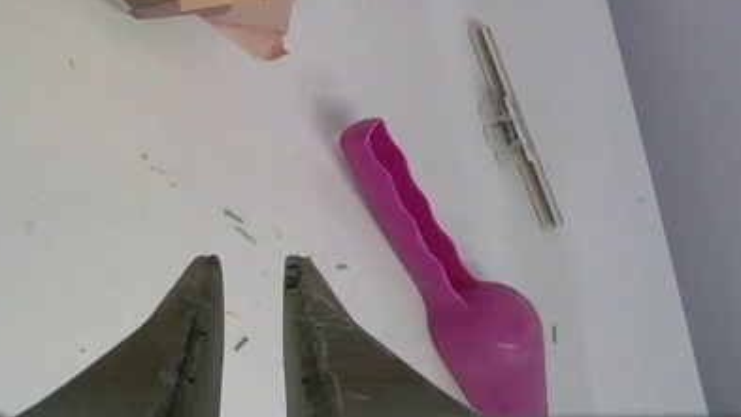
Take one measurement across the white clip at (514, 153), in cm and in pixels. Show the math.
Real span ≈ 13.4 cm
Endpoints: (473, 45), (543, 226)
Span in the image = √((543 − 473)² + (226 − 45)²) = 194 px
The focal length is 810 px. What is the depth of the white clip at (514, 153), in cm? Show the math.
Distance from the camera = focal length × real span ÷ span in the image = 810 × 13.4 ÷ 194 = 55.9 cm
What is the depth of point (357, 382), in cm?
8.8
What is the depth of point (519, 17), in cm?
61.3
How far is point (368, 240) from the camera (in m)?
0.435
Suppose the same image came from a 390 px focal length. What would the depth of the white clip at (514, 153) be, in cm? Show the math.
Distance from the camera = focal length × real span ÷ span in the image = 390 × 13.4 ÷ 194 = 26.9 cm
